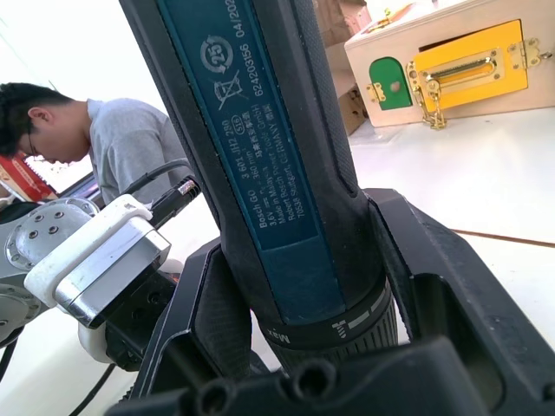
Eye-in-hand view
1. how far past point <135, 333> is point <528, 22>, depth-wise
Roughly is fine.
6 inches
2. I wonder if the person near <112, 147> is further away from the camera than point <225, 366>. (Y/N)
Y
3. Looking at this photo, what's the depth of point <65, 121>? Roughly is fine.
34 inches
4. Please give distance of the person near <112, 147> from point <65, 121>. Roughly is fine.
7 inches
